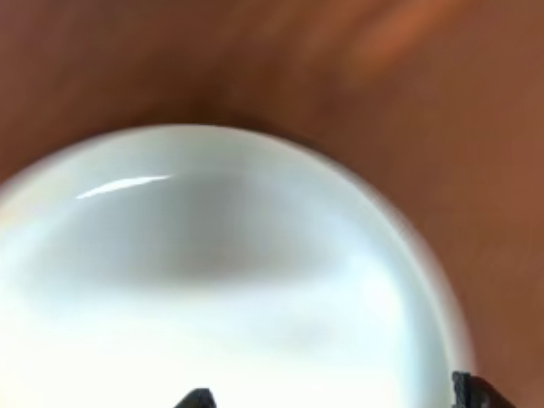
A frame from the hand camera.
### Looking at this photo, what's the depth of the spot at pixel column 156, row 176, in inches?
9 in.

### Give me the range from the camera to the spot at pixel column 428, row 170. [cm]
23 cm.

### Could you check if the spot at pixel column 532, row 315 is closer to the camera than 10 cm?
No.

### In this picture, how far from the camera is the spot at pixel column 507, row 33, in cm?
24 cm.

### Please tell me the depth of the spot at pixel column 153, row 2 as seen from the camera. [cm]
26 cm.

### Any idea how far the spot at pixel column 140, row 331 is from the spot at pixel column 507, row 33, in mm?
194 mm.

